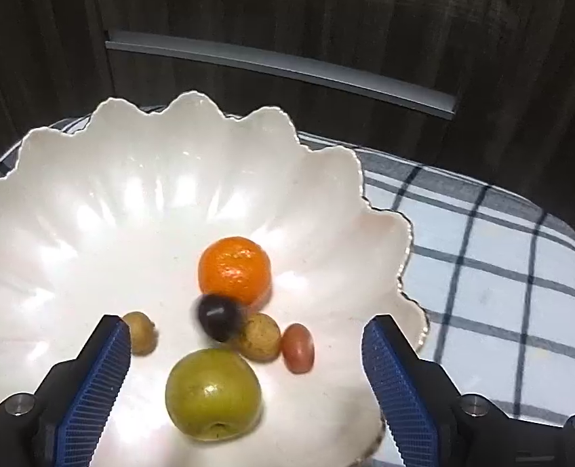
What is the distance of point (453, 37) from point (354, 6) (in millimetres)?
137

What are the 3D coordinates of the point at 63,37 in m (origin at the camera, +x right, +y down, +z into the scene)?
(-0.414, -0.365, 0.637)

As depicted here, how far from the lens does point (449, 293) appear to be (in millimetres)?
279

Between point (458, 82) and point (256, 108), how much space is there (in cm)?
31.6

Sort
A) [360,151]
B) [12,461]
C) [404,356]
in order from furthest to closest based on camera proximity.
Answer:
[360,151] → [404,356] → [12,461]

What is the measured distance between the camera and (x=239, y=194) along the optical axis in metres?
0.296

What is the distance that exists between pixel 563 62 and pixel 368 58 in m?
0.278

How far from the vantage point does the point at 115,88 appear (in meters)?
0.702

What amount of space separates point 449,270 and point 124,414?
23.7 centimetres

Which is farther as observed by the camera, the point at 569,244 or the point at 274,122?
the point at 569,244

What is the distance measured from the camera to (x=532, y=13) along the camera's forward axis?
40.4 centimetres

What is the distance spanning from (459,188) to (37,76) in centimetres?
83.7

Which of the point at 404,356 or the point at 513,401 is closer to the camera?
the point at 404,356

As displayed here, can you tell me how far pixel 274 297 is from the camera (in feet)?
0.864

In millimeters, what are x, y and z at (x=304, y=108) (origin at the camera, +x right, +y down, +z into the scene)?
(27, -190, 621)

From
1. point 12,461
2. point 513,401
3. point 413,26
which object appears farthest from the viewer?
point 413,26

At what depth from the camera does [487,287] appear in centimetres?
28.3

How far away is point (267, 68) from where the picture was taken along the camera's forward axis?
58.4 centimetres

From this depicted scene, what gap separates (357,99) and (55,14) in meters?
0.559

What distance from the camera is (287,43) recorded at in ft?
1.808

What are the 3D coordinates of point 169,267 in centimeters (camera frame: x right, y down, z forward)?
(-7.8, 2.3, 27.0)

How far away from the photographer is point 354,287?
24.4 centimetres

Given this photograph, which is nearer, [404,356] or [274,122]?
[404,356]
